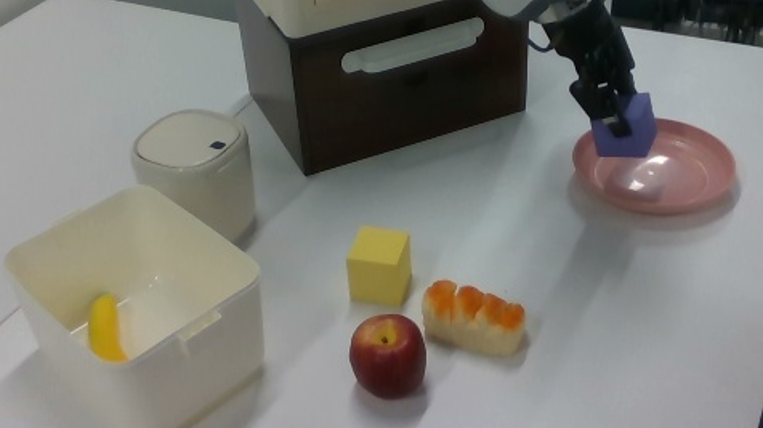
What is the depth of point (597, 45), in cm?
114.8
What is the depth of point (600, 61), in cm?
117.3
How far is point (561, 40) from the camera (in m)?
1.158
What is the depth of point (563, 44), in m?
1.159
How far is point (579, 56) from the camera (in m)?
1.158
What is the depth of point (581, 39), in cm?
114.6
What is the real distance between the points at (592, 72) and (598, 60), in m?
0.023
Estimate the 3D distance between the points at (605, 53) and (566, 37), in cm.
6.8
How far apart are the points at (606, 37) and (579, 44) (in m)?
0.033
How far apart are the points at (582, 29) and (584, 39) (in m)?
0.013
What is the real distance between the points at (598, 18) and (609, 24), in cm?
2.1
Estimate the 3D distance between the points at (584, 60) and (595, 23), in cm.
4.6
